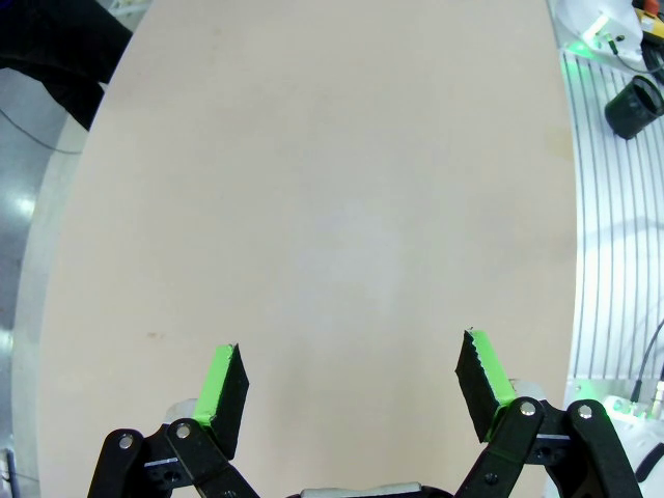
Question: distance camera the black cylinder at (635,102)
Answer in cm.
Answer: 45.4 cm

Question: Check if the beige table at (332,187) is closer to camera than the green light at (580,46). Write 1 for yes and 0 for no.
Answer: 1

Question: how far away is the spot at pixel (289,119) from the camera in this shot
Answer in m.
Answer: 0.394 m

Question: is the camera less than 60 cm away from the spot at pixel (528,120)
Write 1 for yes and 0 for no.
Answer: 1

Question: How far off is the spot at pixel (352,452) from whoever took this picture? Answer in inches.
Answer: 12.8 in

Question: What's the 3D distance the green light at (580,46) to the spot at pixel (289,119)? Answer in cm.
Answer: 62.9 cm

